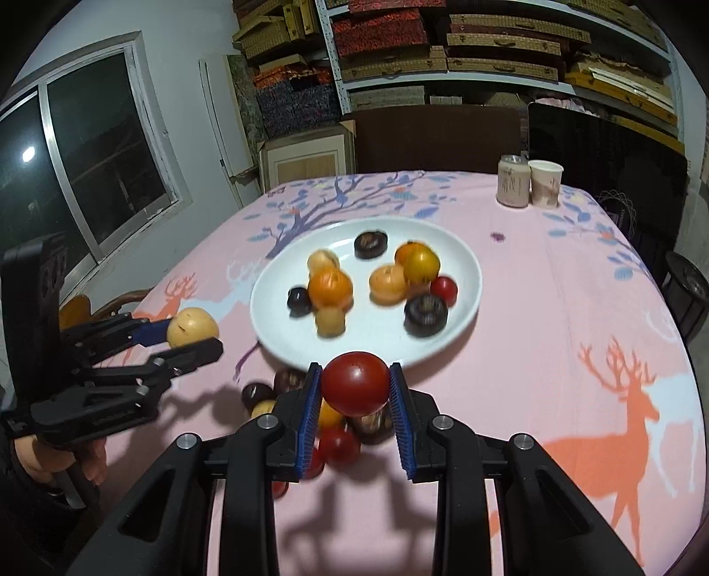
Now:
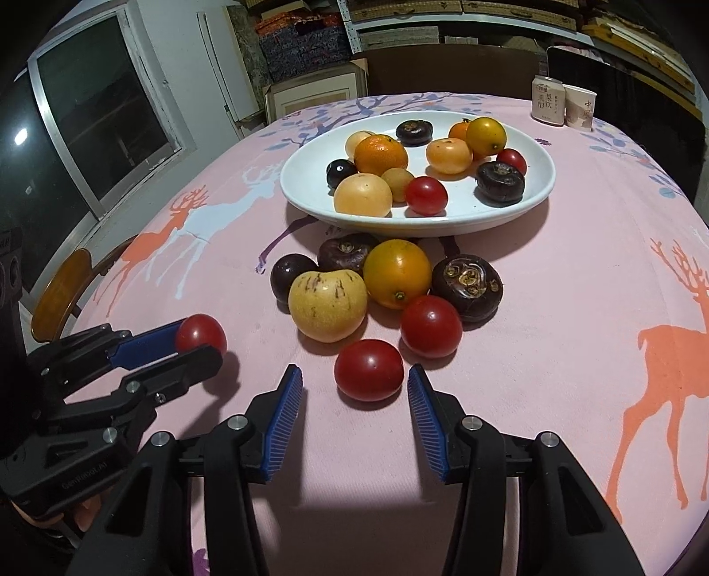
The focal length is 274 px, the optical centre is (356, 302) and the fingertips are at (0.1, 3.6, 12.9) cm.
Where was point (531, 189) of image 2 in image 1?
[460, 309]
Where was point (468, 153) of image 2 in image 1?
[404, 282]
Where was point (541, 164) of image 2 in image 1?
[473, 286]
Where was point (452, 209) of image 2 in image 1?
[380, 344]
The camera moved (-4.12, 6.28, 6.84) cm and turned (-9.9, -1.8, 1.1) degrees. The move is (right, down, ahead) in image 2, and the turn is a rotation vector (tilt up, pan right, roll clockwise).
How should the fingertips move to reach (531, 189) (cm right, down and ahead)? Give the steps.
Match in image 1: (460, 309)
Lens distortion: too large to triangulate
Depth by eye ~ 17.1 cm
Right of the camera ~ 14.0 cm
Down from the camera ~ -9.0 cm
Offset = (right, down, depth) - fingertips = (14.0, -9.0, 17.1) - (0.1, 3.6, 12.9) = (13.9, -12.6, 4.2) cm
Between the fingers? no
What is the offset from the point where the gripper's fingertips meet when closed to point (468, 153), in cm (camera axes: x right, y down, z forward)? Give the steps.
Match in image 1: (404, 282)
Lens distortion: too large to triangulate
Depth by eye ~ 20.0 cm
Right of the camera ~ 9.8 cm
Down from the camera ~ -13.1 cm
Offset = (right, down, depth) - fingertips = (9.8, -13.1, 20.0) - (0.1, 3.6, 12.9) = (9.7, -16.7, 7.1) cm
Between the fingers? no
